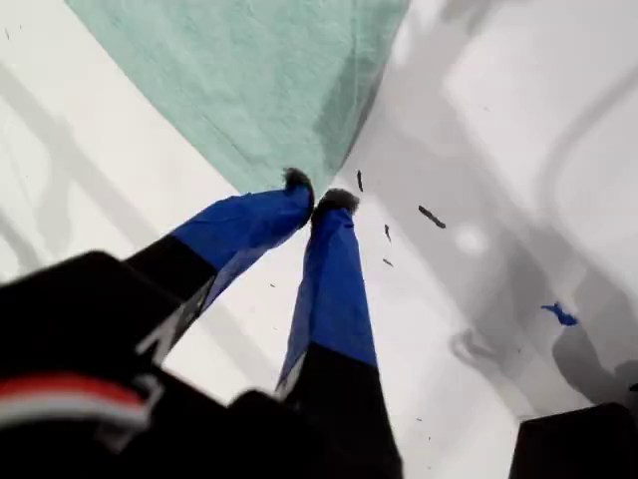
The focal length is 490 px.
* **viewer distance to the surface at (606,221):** 20 centimetres
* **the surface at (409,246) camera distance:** 24 centimetres
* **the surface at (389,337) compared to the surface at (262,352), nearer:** The surface at (389,337)
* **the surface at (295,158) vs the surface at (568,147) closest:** The surface at (568,147)
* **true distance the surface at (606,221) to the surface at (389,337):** 12 centimetres
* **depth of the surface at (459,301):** 24 centimetres
